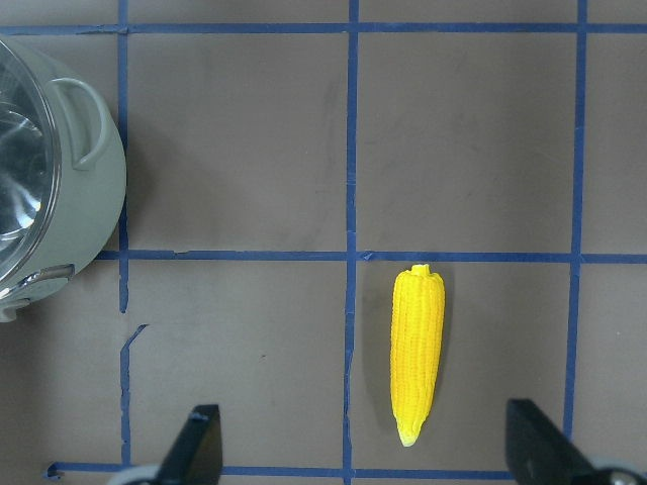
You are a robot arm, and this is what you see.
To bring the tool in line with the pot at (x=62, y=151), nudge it left.
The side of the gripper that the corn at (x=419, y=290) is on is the right.
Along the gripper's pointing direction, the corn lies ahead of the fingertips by 30 centimeters.
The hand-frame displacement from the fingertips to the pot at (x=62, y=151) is 22 centimeters left, 11 centimeters up and 22 centimeters forward.
